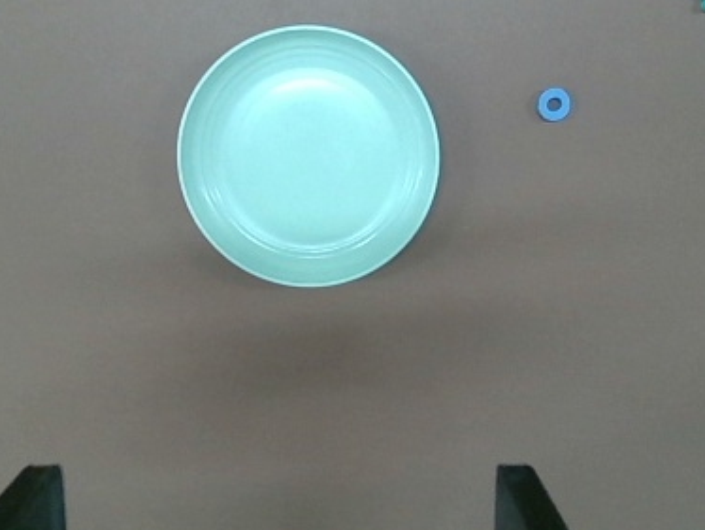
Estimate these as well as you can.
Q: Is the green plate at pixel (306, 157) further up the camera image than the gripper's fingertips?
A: yes
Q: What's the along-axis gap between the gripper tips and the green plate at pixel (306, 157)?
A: 16.3 in
